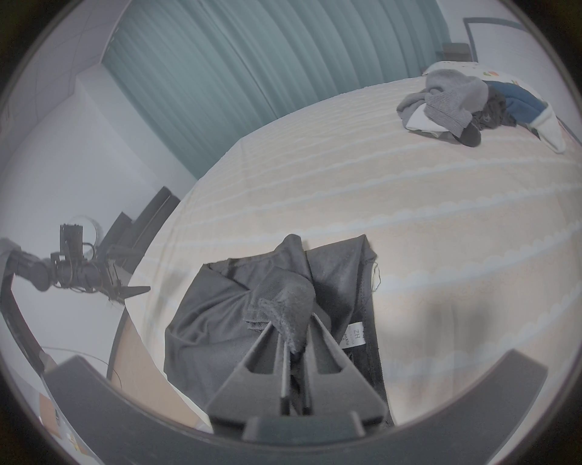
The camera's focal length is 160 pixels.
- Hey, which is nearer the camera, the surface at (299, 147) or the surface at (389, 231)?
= surface at (389, 231)
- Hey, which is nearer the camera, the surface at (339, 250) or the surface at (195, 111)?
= surface at (339, 250)
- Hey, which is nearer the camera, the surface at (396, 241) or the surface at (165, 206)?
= surface at (396, 241)
